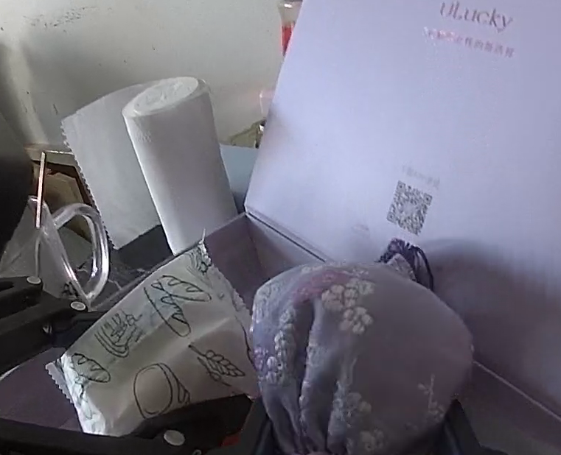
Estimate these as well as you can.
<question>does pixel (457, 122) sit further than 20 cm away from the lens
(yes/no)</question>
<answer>no</answer>
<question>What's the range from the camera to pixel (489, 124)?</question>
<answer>about 16.0 cm</answer>
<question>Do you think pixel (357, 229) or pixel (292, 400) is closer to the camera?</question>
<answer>pixel (292, 400)</answer>
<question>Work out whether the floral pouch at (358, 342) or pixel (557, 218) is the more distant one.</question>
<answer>pixel (557, 218)</answer>
